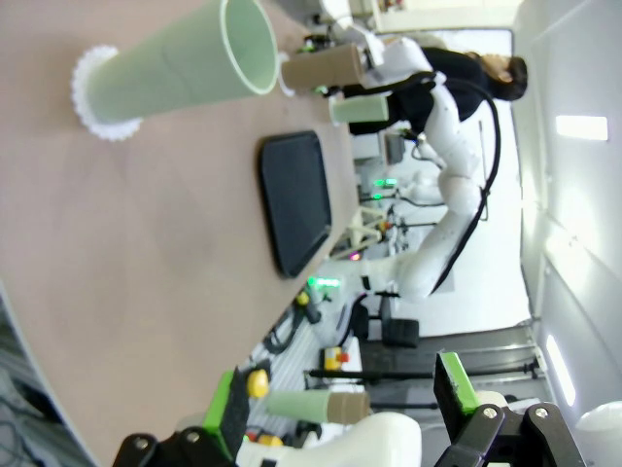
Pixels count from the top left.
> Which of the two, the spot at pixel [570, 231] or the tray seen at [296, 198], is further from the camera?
the spot at pixel [570, 231]
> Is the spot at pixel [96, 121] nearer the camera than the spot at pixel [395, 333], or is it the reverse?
the spot at pixel [96, 121]
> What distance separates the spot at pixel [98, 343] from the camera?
roughly 0.28 meters
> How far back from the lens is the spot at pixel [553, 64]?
roughly 2.41 meters
